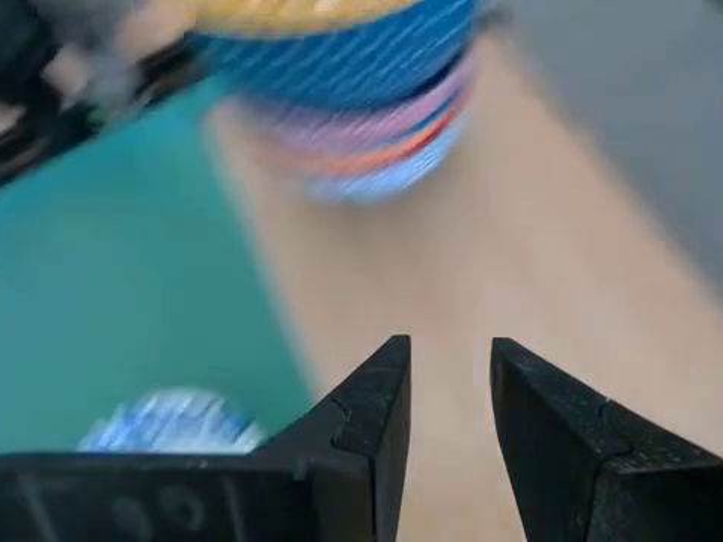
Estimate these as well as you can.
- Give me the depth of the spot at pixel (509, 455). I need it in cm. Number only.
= 8.7
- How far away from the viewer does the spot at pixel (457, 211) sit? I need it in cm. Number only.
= 24.0
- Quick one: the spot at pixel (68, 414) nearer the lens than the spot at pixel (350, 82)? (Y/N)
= N
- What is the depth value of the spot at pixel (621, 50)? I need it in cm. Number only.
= 142.0
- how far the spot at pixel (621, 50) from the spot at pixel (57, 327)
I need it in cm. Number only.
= 160.8
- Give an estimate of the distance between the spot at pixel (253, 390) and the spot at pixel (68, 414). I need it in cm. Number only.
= 16.4
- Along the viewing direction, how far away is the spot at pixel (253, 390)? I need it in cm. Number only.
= 40.3
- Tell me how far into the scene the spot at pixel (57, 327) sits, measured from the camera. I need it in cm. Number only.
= 46.7
